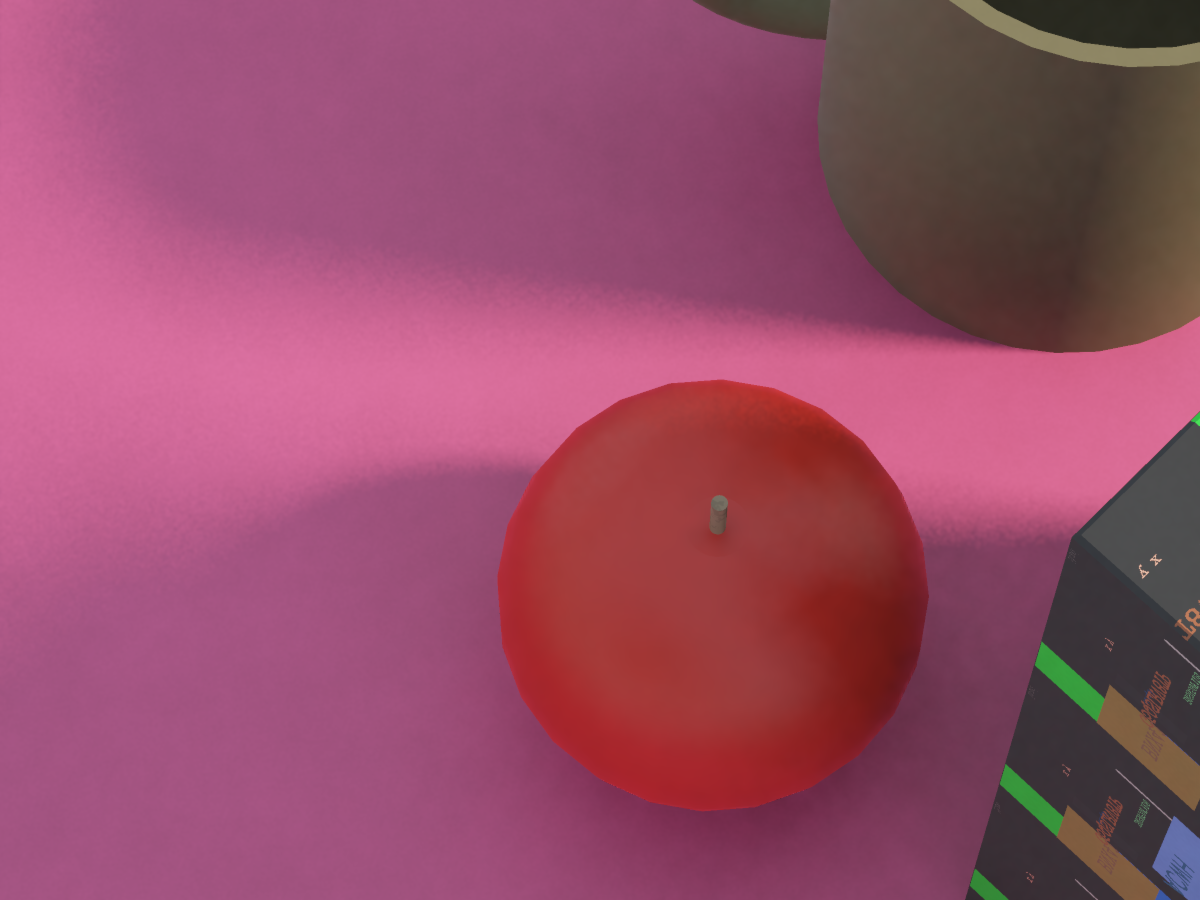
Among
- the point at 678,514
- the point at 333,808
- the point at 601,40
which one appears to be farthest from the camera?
the point at 601,40

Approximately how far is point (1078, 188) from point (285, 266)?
0.144 metres

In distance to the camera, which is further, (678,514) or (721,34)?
(721,34)

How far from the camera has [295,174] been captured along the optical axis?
766mm

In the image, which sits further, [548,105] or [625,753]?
[548,105]

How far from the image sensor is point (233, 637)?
2.413 ft

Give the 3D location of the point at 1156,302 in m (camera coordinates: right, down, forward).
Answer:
(0.092, -0.024, 0.740)

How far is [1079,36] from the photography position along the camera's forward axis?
2.531 ft

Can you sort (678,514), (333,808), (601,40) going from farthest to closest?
(601,40) > (333,808) > (678,514)

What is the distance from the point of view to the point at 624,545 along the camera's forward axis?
67.7cm

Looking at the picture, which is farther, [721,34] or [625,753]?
[721,34]

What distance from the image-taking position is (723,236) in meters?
0.762

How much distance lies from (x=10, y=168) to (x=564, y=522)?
0.139 metres

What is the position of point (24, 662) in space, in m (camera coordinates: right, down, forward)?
(-0.095, 0.035, 0.734)

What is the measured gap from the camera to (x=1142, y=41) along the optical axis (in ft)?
2.530

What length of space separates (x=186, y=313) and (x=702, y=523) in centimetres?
12.2

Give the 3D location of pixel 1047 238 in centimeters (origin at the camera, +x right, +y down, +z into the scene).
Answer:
(7.1, -3.4, 71.2)

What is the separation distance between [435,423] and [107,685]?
0.070 m

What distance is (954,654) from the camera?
735mm

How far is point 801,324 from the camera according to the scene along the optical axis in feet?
2.481

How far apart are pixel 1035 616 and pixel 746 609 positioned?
0.081m

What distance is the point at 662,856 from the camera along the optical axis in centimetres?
72.2

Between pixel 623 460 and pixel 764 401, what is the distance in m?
0.025
